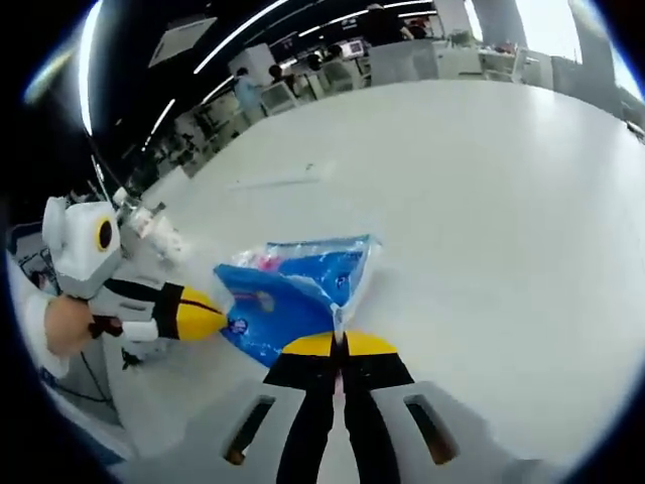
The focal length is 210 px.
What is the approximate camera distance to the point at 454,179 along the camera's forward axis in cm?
19.7

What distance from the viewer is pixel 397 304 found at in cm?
13.9

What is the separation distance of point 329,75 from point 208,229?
2.740m

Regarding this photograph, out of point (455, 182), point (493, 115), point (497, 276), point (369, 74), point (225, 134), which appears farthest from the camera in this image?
point (225, 134)

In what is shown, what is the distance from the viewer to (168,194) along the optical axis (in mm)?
1575

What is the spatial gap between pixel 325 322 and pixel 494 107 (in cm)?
48.3

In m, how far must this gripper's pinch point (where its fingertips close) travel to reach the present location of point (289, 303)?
0.048

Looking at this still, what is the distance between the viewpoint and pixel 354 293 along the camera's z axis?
0.119 metres

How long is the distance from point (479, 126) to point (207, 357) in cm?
47.3

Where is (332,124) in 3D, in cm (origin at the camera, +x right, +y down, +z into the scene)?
(-0.6, -25.7, 44.5)

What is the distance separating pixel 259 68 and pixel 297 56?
1435mm

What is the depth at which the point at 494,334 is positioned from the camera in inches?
3.79

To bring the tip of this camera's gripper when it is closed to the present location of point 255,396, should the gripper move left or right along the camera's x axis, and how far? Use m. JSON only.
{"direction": "left", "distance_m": 0.036}

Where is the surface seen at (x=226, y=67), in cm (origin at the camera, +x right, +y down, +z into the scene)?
(-238.2, -371.5, 312.1)

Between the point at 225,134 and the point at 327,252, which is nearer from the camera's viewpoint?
the point at 327,252

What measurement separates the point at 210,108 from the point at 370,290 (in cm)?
521.6

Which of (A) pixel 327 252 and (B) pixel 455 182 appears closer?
(A) pixel 327 252

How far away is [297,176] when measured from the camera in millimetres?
320

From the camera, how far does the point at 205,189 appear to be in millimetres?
518

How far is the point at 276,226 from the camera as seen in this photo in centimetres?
25.3

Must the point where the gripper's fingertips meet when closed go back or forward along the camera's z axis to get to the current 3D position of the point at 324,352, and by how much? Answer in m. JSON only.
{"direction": "back", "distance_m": 0.045}

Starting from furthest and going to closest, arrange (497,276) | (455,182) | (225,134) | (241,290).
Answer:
(225,134), (455,182), (241,290), (497,276)

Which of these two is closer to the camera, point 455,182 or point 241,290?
point 241,290

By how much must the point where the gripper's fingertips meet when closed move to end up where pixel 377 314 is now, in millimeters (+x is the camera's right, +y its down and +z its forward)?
(19, -1, 12)

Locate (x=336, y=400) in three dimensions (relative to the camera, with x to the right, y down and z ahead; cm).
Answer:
(0.1, 10.8, 10.9)

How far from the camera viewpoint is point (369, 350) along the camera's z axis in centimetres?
8.4

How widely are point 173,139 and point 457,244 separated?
5.399 meters
